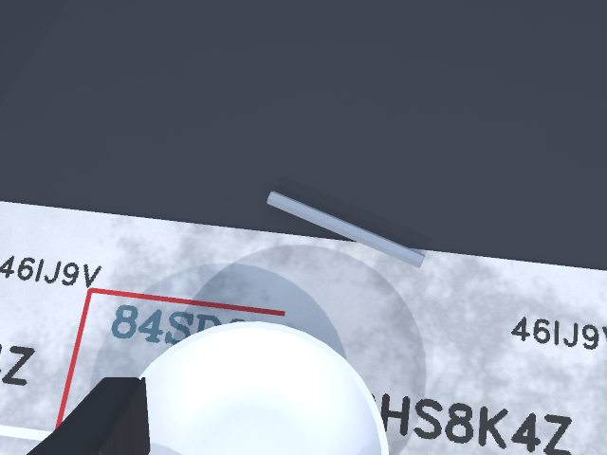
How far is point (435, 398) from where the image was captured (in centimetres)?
33.3

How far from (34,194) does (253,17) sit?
0.15 m

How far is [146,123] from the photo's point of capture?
387 millimetres

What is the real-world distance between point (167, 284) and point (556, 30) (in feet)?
0.82

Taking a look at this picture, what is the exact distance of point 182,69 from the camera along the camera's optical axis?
0.40m

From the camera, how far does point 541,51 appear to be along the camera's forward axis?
0.39m

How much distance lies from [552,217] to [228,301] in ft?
0.55

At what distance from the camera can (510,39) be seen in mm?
394

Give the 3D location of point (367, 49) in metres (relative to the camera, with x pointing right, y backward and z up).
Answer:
(0.035, -0.396, 0.097)

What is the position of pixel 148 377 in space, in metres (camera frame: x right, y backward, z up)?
(-0.067, -0.313, -0.065)

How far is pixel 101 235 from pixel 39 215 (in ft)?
0.12

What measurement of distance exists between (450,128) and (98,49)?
19.8 cm

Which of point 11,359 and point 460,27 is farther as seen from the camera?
point 460,27

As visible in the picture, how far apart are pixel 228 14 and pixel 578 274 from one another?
233 mm

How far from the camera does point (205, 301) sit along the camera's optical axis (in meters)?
0.35

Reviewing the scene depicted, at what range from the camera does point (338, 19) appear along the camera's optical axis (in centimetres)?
40.3

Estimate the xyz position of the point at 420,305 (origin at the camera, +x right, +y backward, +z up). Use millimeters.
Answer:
(56, -347, -38)

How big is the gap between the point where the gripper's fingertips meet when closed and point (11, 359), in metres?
0.26

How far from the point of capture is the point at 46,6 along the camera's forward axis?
41.4 cm

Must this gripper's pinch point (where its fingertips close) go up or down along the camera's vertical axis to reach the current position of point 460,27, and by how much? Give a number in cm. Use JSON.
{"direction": "up", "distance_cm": 14.6}

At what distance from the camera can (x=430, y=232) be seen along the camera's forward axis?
361 millimetres
